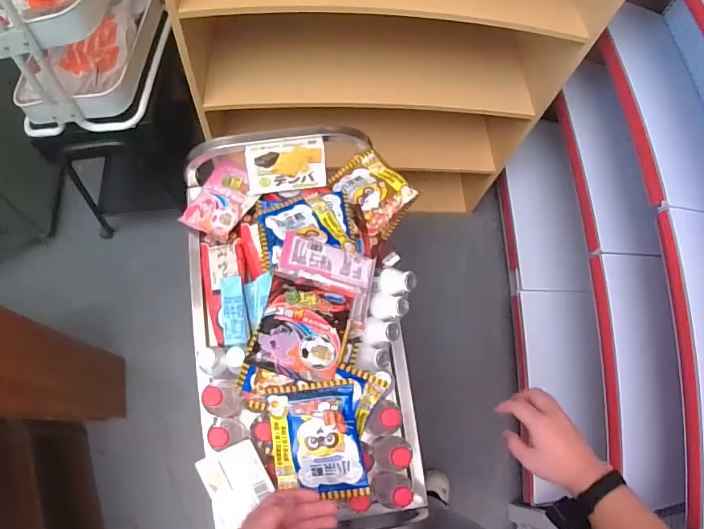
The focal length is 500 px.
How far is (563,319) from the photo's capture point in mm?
1288

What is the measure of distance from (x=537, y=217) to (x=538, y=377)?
1.620 feet

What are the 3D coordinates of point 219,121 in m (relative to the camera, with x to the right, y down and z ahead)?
(-0.390, -0.427, 1.390)

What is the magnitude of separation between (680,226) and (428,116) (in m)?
0.758

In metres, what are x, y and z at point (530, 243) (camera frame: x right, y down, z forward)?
(0.561, -0.072, 1.484)

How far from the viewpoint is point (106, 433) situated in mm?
1408

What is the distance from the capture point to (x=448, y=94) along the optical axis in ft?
4.134

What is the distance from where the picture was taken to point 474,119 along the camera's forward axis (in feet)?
4.738

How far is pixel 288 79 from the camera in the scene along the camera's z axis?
3.928 ft

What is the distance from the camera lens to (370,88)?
1253mm

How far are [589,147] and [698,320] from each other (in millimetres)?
632

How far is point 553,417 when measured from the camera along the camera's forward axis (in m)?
0.569

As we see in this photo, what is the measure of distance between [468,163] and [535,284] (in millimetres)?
425

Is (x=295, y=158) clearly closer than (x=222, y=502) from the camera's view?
No

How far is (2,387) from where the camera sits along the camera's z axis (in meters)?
0.815

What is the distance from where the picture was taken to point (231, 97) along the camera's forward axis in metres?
1.138

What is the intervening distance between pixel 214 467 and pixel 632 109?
114.5 centimetres

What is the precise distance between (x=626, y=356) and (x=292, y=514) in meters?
0.914

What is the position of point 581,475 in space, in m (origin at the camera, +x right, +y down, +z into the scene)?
(0.268, 0.240, 0.493)
